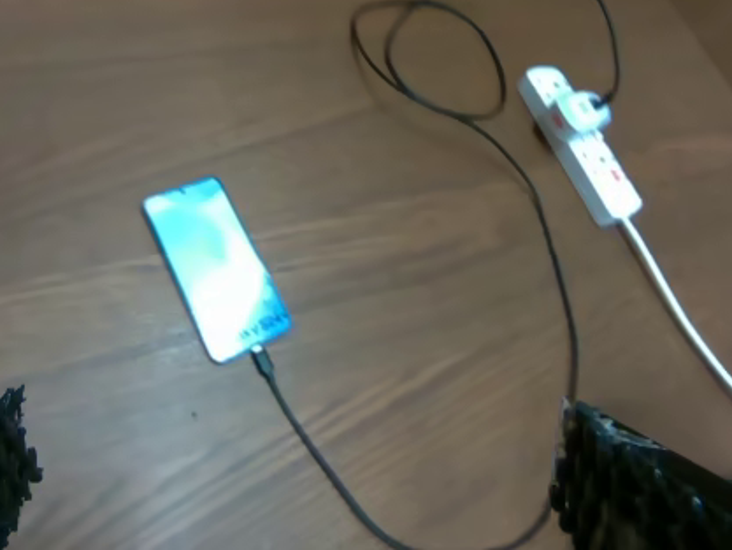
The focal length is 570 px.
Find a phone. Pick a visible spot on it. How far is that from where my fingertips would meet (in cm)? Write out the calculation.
Where the fingertips would meet: at (294, 436), depth ≈ 9.5 cm
Phone: at (234, 303), depth ≈ 48.4 cm
Forward = object depth - fingertip depth = 48.4 - 9.5 = 38.9 cm
Right of the fingertips ≈ -5.5 cm
Down from the fingertips ≈ 2.4 cm
Distance = √(forward² + right² + down²) = √(38.9² + (-5.5)² + 2.4²) = 39.4 cm
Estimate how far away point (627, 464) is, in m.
0.08
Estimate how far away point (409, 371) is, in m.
0.51
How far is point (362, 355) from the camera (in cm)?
50.7
